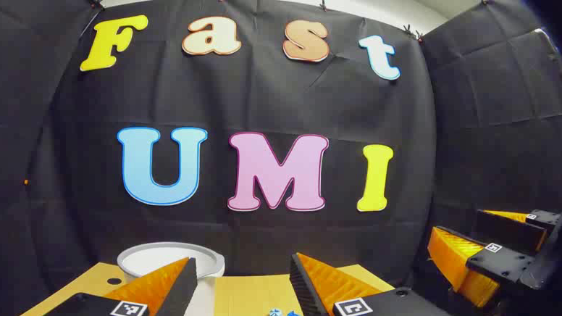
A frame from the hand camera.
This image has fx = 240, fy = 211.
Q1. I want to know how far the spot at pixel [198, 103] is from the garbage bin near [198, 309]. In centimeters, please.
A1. 70.0 centimeters

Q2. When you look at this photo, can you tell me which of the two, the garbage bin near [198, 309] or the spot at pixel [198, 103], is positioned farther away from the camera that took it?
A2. the spot at pixel [198, 103]

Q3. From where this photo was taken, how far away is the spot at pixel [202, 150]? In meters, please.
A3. 0.742 meters

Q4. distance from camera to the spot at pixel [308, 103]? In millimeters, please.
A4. 821 millimeters

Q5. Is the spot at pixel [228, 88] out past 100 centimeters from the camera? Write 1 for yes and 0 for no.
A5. 0

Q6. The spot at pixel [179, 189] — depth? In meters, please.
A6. 0.713 meters

